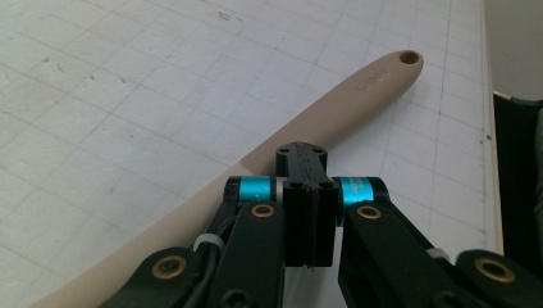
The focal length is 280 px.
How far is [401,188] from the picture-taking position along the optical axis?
12.1 centimetres

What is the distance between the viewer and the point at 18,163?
0.346ft

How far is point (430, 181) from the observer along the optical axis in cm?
12.4

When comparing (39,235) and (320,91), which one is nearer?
(39,235)

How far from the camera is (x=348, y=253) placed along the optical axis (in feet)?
0.220

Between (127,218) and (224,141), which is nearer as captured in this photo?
(127,218)

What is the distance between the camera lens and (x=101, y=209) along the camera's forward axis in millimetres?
100

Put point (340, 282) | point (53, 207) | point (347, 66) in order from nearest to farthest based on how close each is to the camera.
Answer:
point (340, 282) < point (53, 207) < point (347, 66)

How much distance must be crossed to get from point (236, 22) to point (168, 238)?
0.135 meters

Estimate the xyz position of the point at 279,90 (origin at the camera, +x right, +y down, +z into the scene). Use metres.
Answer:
(0.004, -0.032, 0.142)

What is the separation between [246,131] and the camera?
12.6 centimetres

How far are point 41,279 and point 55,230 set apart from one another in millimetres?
15

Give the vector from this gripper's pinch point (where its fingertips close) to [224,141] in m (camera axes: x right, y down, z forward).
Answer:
(-0.030, -0.013, 0.008)

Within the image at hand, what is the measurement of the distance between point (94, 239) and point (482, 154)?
173mm

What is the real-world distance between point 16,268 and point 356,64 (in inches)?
6.81

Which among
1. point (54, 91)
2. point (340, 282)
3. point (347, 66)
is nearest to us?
point (340, 282)

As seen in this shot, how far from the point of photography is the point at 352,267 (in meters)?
0.066

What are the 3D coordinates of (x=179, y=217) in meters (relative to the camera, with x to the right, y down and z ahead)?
(-0.028, 0.020, 0.085)

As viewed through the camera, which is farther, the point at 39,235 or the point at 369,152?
the point at 369,152

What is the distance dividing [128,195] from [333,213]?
7.7 centimetres

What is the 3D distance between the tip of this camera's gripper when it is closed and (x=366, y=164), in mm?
35

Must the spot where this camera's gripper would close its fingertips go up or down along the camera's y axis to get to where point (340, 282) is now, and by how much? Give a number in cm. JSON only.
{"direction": "down", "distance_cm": 2.7}

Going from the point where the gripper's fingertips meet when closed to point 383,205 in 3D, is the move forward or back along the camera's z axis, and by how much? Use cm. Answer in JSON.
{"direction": "back", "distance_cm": 3.8}

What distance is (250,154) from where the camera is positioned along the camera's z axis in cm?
10.1

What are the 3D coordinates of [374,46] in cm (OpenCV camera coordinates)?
(6.4, -6.6, 17.2)

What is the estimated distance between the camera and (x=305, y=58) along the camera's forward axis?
0.516 feet

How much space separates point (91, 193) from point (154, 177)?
0.074 feet
